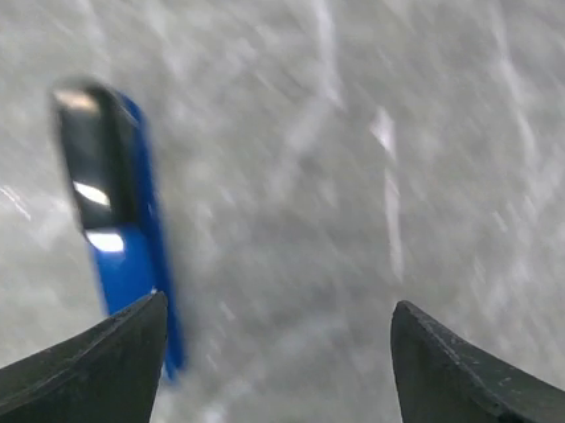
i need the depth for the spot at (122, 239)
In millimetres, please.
I'd estimate 225 mm.
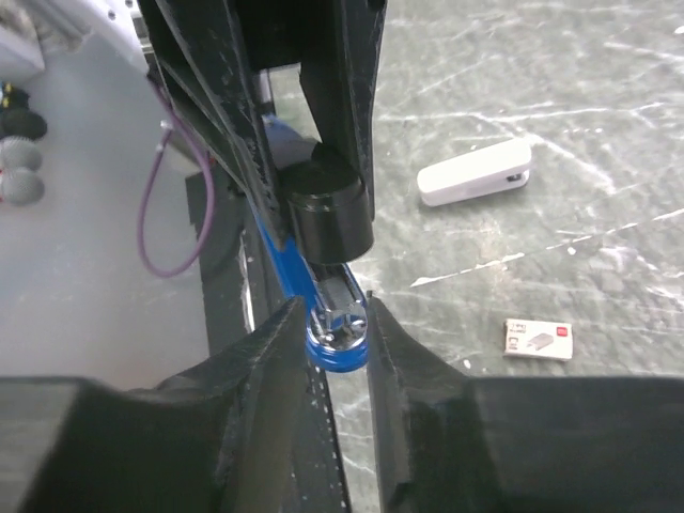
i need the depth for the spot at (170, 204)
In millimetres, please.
I'd estimate 512 mm.
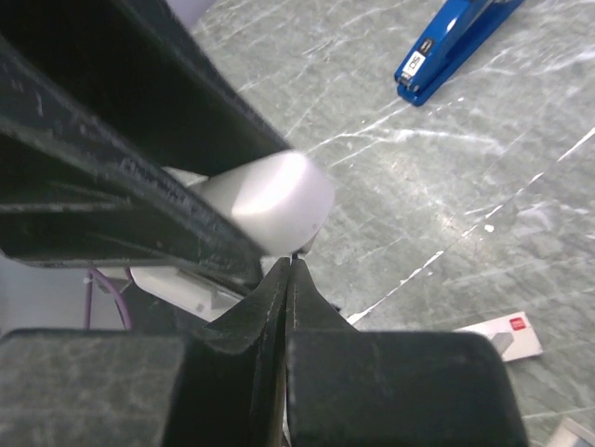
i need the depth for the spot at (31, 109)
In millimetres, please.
I'd estimate 75 mm.
